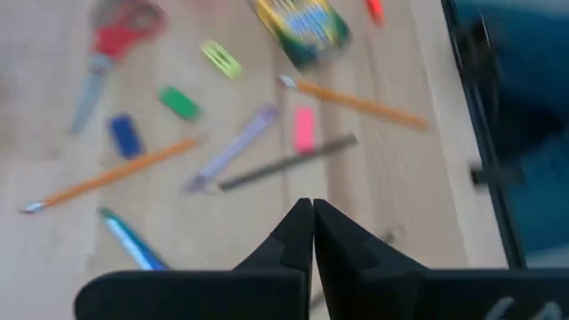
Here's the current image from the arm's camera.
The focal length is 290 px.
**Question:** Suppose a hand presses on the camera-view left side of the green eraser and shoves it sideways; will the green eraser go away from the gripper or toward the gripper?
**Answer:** toward the gripper

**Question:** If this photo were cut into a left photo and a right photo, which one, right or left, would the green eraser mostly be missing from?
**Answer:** right

